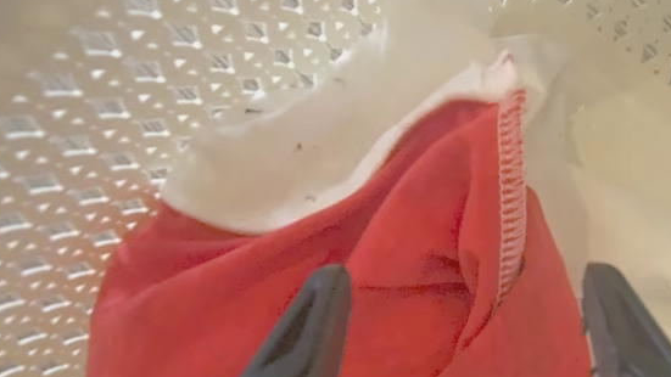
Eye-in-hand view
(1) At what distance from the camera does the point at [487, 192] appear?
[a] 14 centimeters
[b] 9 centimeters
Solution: a
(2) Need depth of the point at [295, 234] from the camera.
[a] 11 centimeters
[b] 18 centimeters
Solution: b
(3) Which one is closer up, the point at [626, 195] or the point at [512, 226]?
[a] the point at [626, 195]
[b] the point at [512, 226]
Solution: b
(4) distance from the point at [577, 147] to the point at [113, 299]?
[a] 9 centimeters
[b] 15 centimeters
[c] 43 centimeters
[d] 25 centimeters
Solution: b
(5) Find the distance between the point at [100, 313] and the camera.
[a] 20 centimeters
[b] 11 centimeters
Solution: a
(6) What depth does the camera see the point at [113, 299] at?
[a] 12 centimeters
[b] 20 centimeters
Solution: b
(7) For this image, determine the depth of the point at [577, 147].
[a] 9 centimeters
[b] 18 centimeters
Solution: b
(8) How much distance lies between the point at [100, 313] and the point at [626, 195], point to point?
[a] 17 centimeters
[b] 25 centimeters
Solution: a
